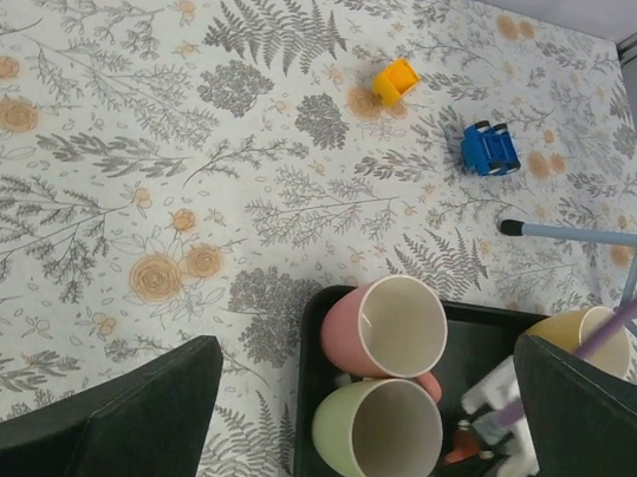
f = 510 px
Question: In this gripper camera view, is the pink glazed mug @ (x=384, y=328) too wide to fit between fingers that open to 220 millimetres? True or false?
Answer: false

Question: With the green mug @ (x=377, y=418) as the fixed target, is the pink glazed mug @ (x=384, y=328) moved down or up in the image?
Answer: down

